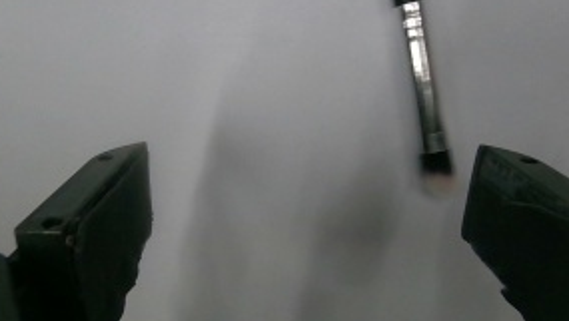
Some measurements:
<question>Guess how far the point at (130, 98) is from the lens. Answer in inches. Leave out the unit.</question>
<answer>4.9</answer>
<question>Measure how far the point at (138, 250) and the point at (130, 98) are from each other. Answer in inches. Leave out the unit.</question>
<answer>2.1</answer>
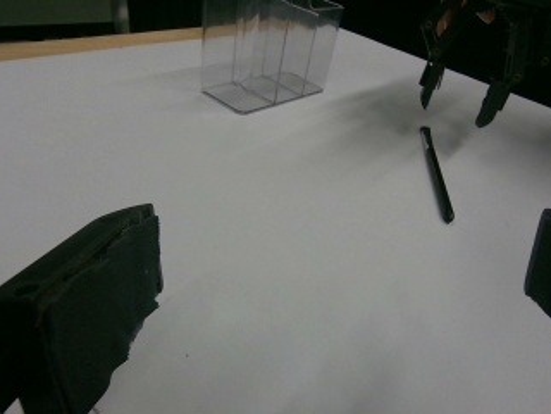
<question>Guess how far the point at (155, 383) is from the lens. Answer in inches. Leave out the unit.</question>
<answer>5.6</answer>
<question>Measure how far the point at (529, 180) and the point at (524, 306) are from each other. Answer in inches. Leave out the unit.</question>
<answer>6.9</answer>
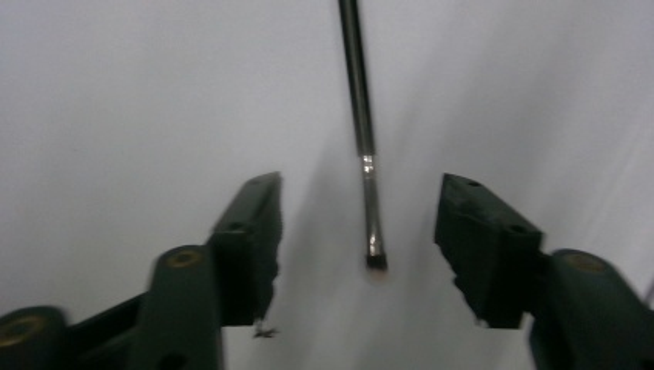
<question>Guess how far the point at (210, 208) is from the lens. Answer in inches. Leave out the unit.</question>
<answer>5.4</answer>
<question>Measure how far the point at (210, 208) and the point at (367, 327) are from each other. Answer in inches. Leave out the unit.</question>
<answer>3.3</answer>
